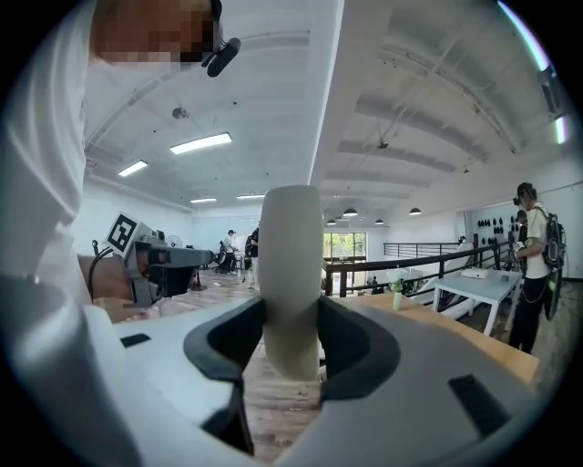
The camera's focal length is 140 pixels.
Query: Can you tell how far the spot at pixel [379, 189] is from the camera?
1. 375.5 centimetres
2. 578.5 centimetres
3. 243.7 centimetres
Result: 2. 578.5 centimetres
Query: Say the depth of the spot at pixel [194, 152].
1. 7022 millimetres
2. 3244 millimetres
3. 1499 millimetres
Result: 2. 3244 millimetres
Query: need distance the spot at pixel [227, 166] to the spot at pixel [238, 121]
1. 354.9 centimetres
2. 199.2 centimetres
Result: 2. 199.2 centimetres
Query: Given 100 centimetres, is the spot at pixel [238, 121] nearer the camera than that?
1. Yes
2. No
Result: 2. No
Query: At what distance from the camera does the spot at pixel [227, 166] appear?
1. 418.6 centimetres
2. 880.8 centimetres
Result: 1. 418.6 centimetres
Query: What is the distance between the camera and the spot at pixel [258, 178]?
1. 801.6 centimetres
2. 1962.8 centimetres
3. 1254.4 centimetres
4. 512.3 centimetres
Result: 4. 512.3 centimetres
